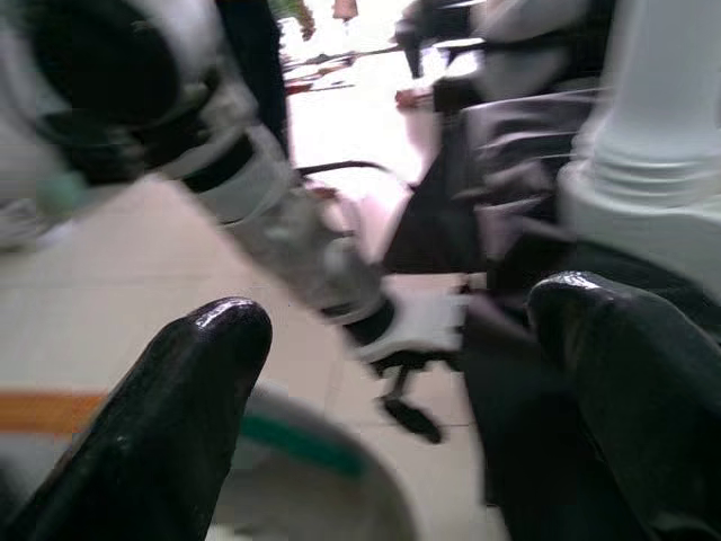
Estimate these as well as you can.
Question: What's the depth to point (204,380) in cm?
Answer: Looks like 7.3 centimetres.

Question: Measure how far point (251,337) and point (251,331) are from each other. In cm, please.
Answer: They're about 0.1 centimetres apart.

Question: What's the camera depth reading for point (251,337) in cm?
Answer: 9.0 centimetres, roughly.

